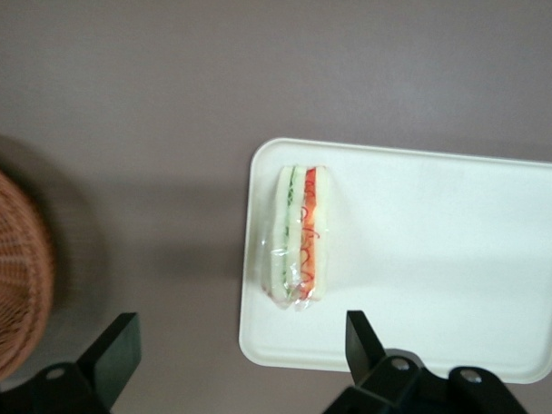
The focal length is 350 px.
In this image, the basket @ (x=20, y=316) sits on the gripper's left.
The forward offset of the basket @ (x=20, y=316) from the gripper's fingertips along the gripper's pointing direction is 208 millimetres.
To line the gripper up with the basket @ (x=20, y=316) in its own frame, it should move 282 millimetres to the left and 111 millimetres down.
